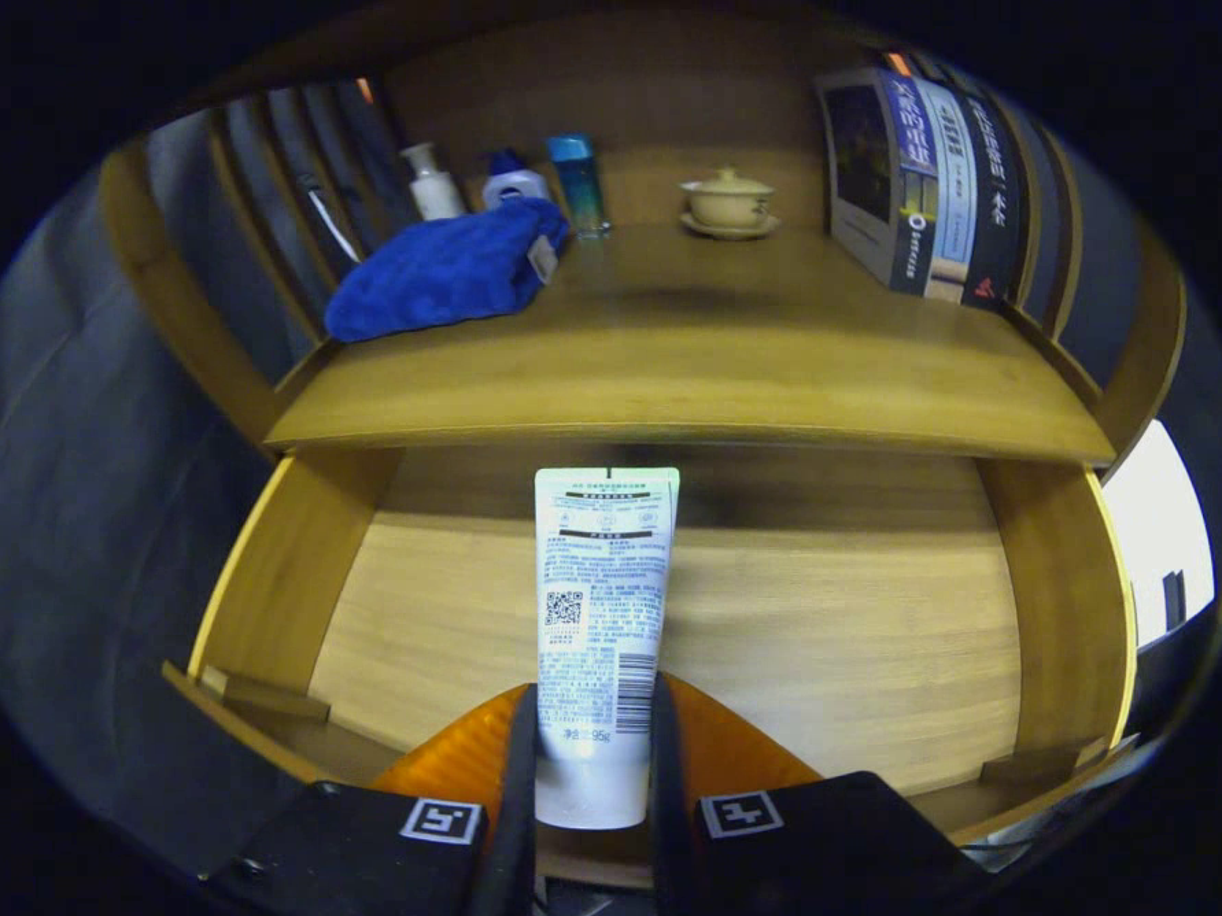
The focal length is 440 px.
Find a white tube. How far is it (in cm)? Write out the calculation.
Location: (602, 616)
Endpoints: (536, 649), (659, 649)
Size in the image = 659 − 536 = 123 px
Actual size ≈ 3.5 cm
Distance from the camera = focal length × actual size ÷ size in the image = 440 × 3.5 ÷ 123 = 12.5 cm
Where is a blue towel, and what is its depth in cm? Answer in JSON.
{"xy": [445, 273], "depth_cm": 25.4}
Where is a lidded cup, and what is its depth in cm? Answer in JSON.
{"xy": [727, 202], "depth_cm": 28.5}
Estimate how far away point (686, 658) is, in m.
0.210
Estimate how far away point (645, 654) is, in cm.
11.7
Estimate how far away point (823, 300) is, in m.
0.223
